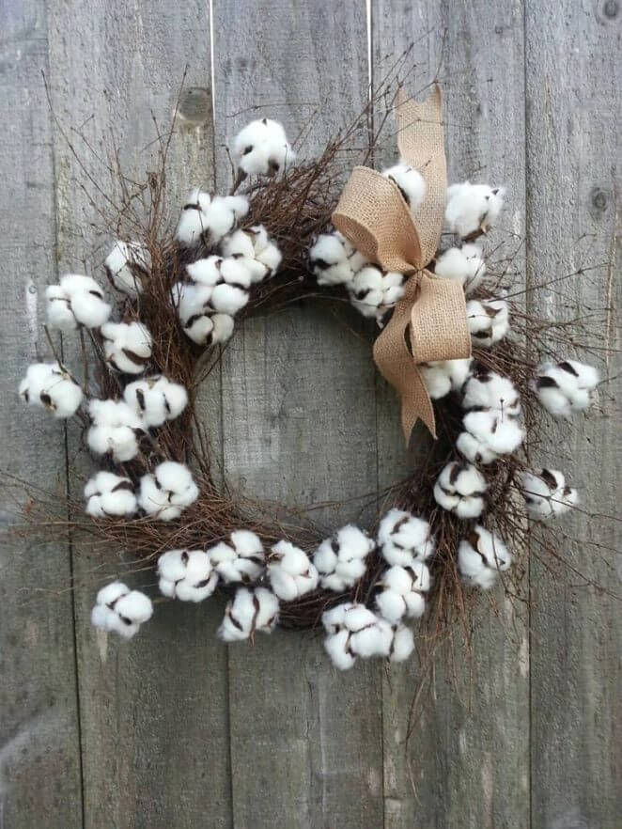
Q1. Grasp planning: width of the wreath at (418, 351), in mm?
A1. 511 mm.

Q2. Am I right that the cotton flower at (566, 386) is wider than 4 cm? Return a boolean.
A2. True

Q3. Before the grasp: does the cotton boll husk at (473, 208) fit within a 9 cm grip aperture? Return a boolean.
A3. True

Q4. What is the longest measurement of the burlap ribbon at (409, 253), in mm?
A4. 313 mm.

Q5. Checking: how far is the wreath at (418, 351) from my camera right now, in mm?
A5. 822 mm.

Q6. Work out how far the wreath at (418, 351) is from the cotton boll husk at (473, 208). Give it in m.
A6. 0.151 m.

